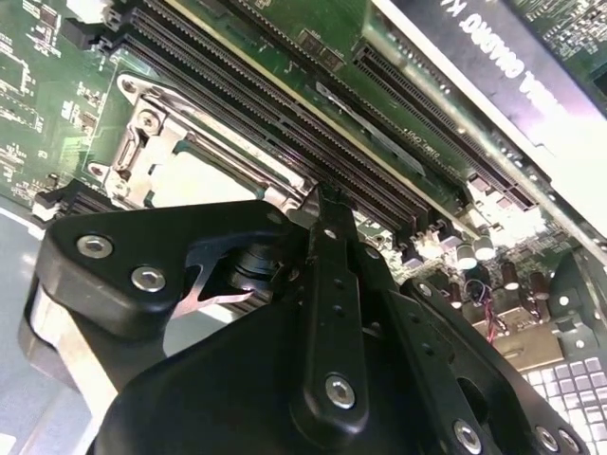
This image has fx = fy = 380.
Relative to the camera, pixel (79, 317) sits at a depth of 0.068 m.
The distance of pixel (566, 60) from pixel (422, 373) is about 0.104 m.
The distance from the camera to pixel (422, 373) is 0.073 m.
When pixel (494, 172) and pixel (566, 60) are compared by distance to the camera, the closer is pixel (566, 60).
